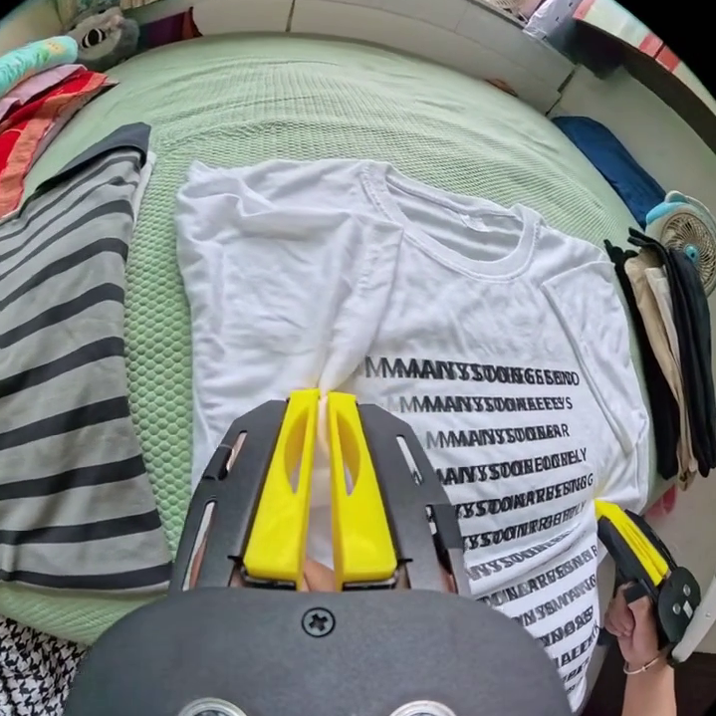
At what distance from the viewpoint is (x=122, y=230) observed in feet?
0.460

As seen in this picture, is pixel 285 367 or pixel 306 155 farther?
pixel 306 155

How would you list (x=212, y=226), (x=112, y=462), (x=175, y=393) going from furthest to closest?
(x=212, y=226)
(x=175, y=393)
(x=112, y=462)

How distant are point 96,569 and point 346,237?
1.002ft

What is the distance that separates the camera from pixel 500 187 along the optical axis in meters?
0.335

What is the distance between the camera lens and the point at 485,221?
0.935ft

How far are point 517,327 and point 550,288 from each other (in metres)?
0.095

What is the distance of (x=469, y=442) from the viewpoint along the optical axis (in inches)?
7.68

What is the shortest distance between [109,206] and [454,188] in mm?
342

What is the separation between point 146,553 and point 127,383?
0.365 ft

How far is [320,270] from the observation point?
205 millimetres

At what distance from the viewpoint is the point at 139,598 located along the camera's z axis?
0.101 m

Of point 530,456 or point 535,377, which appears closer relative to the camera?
point 530,456

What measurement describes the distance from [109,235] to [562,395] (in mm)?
400

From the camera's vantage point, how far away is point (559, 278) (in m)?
0.296

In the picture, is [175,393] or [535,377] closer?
[175,393]

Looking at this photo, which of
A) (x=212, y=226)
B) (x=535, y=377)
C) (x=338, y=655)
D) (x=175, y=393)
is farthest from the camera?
(x=535, y=377)

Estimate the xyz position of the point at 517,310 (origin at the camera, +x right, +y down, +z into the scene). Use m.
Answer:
(0.157, -0.051, 0.255)

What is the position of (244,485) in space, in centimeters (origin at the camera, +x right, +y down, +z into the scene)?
(-3.3, 3.6, 7.0)

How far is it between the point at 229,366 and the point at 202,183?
0.551 feet

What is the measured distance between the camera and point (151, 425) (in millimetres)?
141

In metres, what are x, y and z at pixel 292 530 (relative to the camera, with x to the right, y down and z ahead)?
(-0.016, 0.044, 0.061)

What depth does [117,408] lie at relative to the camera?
0.119 metres
